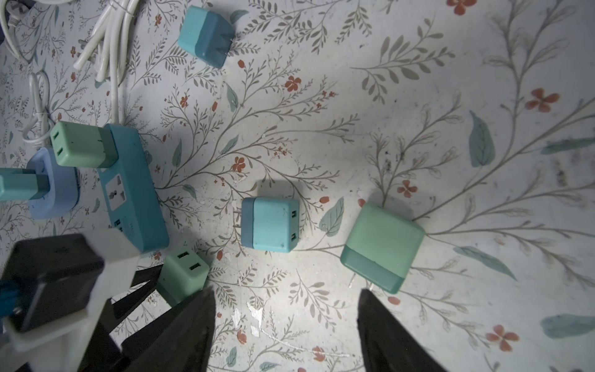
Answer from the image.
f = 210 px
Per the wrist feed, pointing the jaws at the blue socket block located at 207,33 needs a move up.
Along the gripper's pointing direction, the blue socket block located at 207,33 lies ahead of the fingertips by 17.6 cm.
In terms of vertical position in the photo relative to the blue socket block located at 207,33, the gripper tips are further down.
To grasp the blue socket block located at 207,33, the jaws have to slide left.
